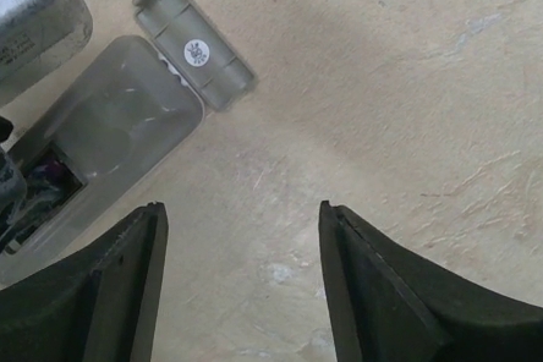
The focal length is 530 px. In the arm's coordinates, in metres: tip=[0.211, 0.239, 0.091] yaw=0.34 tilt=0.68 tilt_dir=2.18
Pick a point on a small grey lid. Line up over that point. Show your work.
Small grey lid: at (191, 42)
Spot straight below the gripper: (283, 142)
Offset right in the image ≈ -0.039 m
Offset up in the image ≈ 0.042 m
Image right, in the arm's axes = (cos(yaw), sin(yaw)) = (cos(0.34), sin(0.34)) = (0.943, 0.333)
Image up, in the arm's axes = (-sin(yaw), cos(yaw)) = (-0.333, 0.943)
Move = offset right * image right + offset up * image up = -0.039 * (0.943, 0.333) + 0.042 * (-0.333, 0.943) = (-0.051, 0.027) m
Target = tip + move = (0.211, 0.239) + (-0.051, 0.027) = (0.160, 0.266) m
Distance to move = sqrt((-0.051)^2 + 0.027^2) = 0.058 m
Already lined up (within 0.02 m)? 0.058 >= 0.02, so no
